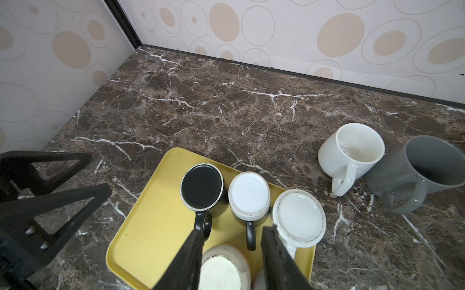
In the camera's view, should the gripper head right or left to get from the bottom-up black mug at 204,196 to the white mug at 360,150?
Answer: right
Suppose the photo fades out column by column, beginning on the left. Is the tray at 147,242 gone before the middle of the picture?
Answer: yes
To bring the white mug at 360,150 horizontally closer to the bottom-up black mug at 204,196, is moving it leftward in the image the wrong way?
Answer: no
